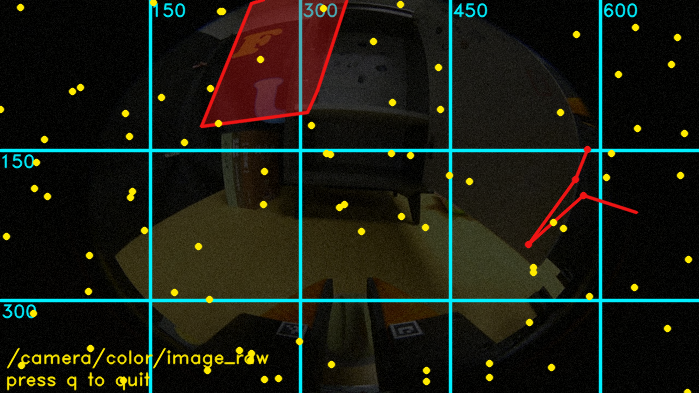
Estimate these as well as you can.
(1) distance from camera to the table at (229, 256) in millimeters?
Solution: 276 millimetres.
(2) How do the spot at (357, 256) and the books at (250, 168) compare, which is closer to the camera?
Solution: The spot at (357, 256).
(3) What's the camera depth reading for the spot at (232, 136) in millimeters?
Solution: 410 millimetres.
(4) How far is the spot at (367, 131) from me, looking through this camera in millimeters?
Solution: 596 millimetres.
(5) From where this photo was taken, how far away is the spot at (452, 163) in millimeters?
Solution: 279 millimetres.
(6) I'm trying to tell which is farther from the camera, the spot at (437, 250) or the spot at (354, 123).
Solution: The spot at (354, 123).
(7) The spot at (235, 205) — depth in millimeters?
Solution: 495 millimetres.
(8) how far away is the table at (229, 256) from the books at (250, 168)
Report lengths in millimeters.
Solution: 291 millimetres.
